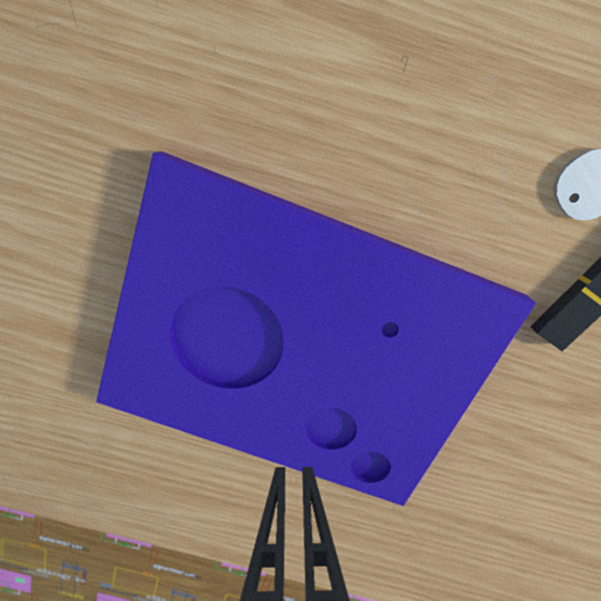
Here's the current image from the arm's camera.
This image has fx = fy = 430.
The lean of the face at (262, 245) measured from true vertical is 90 degrees.
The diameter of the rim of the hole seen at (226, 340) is 2.1 inches.
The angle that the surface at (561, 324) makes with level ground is 0 degrees.
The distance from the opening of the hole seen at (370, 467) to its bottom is 0.2 inches.
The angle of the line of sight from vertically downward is 22 degrees.
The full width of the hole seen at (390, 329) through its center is 0.3 inches.
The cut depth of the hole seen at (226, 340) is 0.2 inches.
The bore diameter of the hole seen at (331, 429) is 1.0 inches.
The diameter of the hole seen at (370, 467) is 0.8 inches.
